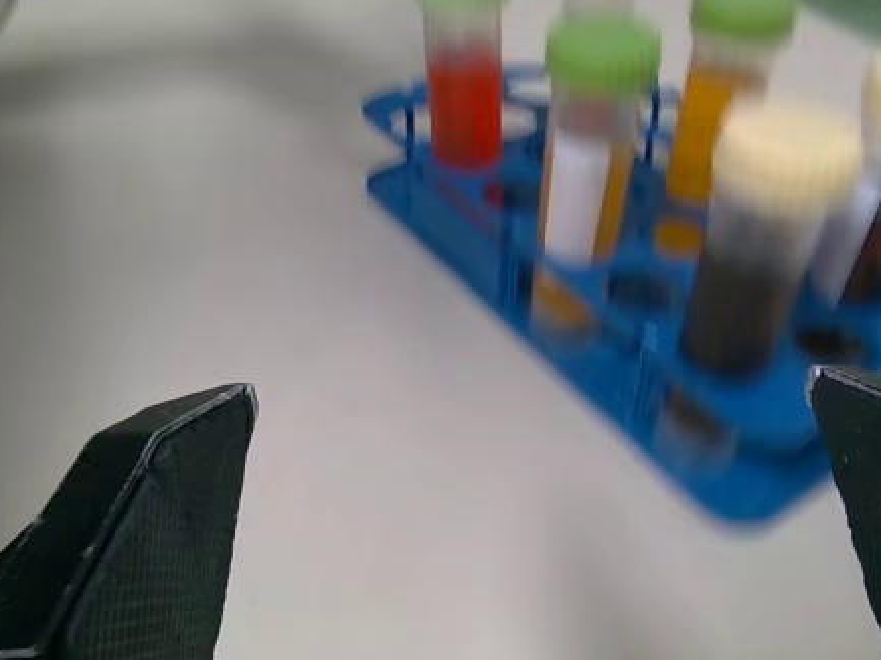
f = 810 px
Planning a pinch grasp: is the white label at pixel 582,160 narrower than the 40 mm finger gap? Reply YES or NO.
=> YES
